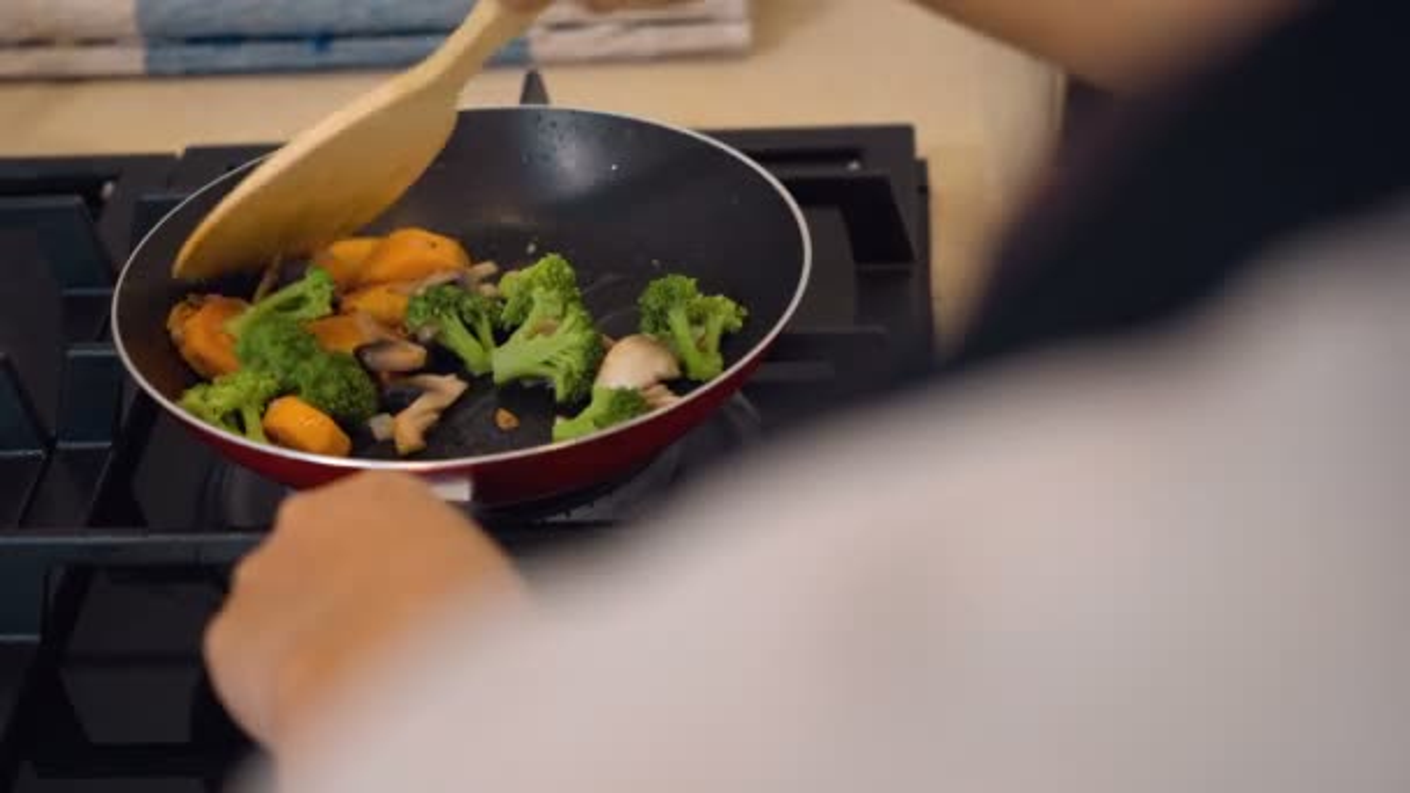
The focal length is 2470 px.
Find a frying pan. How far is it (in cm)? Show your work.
Pixel: (511, 226)
Endpoints: (135, 379), (803, 219)
Size in the image = √((803 − 135)² + (379 − 219)²) = 687 px
Physical size ≈ 26.7 cm
Depth = focal length × physical size / size in the image = 2470 × 26.7 / 687 = 96.0 cm
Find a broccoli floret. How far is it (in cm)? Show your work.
Pixel: (689, 323)
Endpoints: (652, 281), (722, 369)
Size in the image = √((722 − 652)² + (369 − 281)²) = 112 px
Physical size ≈ 4.1 cm
Depth = focal length × physical size / size in the image = 2470 × 4.1 / 112 = 90.4 cm
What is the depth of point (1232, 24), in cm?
51.3
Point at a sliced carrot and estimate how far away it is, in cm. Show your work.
Pixel: (411, 258)
Endpoints: (362, 265), (464, 249)
Size in the image = √((464 − 362)² + (265 − 249)²) = 103 px
Physical size ≈ 3.9 cm
Depth = focal length × physical size / size in the image = 2470 × 3.9 / 103 = 93.5 cm
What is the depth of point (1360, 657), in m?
0.511
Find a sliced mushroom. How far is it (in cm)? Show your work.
Pixel: (638, 365)
Endpoints: (599, 369), (676, 360)
Size in the image = √((676 − 599)² + (369 − 360)²) = 78 px
Physical size ≈ 2.8 cm
Depth = focal length × physical size / size in the image = 2470 × 2.8 / 78 = 88.7 cm
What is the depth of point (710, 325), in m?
0.904
